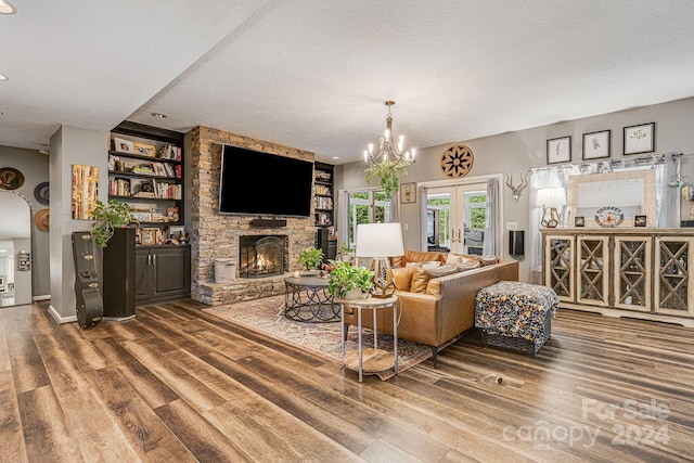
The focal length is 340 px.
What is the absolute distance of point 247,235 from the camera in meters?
6.08

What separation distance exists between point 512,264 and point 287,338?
3.03 m

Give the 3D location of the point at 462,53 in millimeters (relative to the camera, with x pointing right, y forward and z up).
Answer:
(1049, 3092, 1616)

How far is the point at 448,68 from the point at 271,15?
1787mm

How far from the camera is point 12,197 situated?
17.8 ft

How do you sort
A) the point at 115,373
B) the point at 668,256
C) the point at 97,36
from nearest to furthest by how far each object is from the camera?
the point at 97,36 < the point at 115,373 < the point at 668,256

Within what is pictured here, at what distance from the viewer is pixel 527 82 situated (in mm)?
3754

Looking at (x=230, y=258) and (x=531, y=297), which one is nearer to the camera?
(x=531, y=297)

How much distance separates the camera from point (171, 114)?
479 cm

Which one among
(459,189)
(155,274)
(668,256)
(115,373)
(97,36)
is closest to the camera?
(97,36)

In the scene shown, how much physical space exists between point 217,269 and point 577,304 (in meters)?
5.33

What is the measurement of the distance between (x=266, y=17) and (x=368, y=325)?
2.76 meters

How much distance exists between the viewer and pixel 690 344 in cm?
346

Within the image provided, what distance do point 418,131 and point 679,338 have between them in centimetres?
419

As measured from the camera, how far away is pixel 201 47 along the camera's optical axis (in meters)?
2.48

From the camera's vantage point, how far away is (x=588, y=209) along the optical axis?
496 cm

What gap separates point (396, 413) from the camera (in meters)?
2.17

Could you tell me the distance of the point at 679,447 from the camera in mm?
1848

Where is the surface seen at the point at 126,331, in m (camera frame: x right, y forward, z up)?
(-2.54, 3.92, -1.15)

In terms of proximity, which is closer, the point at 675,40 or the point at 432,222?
the point at 675,40

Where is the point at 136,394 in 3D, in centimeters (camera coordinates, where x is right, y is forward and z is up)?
(-151, 243, -116)

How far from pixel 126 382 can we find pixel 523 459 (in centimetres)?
275
